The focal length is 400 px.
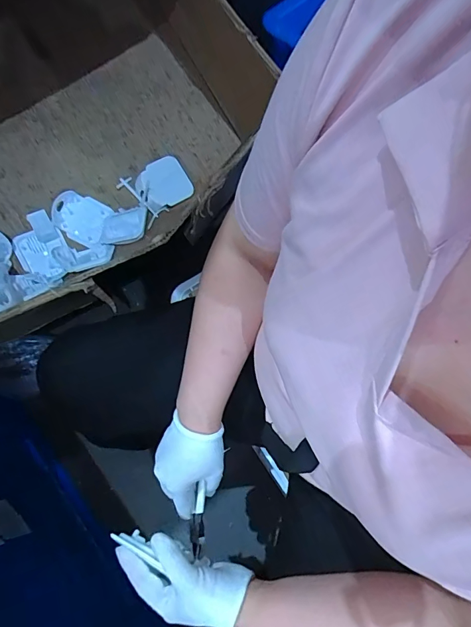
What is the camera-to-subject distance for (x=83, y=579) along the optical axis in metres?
0.691

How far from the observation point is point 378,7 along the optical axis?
181 millimetres

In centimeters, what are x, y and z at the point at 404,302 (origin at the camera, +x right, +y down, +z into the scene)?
(9.2, -0.6, 21.3)

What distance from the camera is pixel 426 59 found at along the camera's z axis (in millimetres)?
172

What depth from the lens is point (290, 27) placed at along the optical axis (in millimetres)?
661

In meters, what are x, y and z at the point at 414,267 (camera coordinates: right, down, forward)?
(0.094, -0.024, 0.205)

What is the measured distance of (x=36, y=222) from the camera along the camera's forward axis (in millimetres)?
730

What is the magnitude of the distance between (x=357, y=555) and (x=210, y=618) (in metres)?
0.515

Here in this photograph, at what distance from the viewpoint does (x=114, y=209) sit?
0.793 m

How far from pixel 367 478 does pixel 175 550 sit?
0.775 ft

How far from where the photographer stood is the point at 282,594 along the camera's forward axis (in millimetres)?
380

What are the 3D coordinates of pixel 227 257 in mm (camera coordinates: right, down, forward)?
(-7, -57, 407)

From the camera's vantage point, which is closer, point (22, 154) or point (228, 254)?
point (228, 254)

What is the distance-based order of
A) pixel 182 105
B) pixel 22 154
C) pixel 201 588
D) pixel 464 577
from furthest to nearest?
1. pixel 182 105
2. pixel 22 154
3. pixel 201 588
4. pixel 464 577

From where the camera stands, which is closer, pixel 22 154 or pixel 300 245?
pixel 300 245

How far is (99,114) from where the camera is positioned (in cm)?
75.8

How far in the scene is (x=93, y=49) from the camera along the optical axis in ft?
2.574

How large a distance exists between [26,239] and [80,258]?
9.6 cm

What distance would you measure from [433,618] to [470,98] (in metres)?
0.372

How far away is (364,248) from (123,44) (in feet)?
2.793

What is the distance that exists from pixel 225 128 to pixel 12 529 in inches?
31.99

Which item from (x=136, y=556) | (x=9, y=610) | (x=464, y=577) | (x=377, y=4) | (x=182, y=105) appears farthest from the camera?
(x=182, y=105)

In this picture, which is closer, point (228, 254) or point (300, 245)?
point (300, 245)
